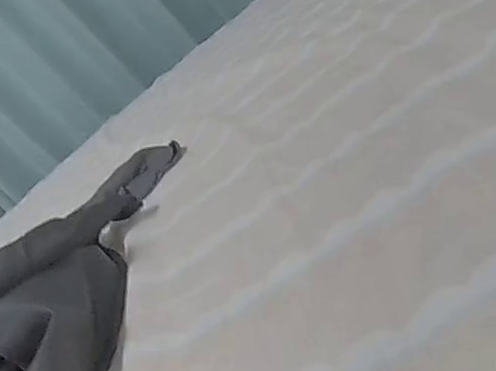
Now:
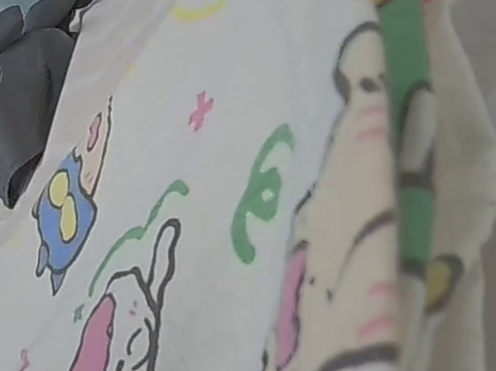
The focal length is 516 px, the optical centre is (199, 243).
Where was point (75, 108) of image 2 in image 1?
out of view
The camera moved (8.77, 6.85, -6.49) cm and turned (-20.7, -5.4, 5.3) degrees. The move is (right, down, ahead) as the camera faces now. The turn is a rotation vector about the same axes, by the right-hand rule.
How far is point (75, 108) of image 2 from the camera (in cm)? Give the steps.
Same point in image 1: out of view, so can't triangulate
Depth by eye: about 34.6 cm
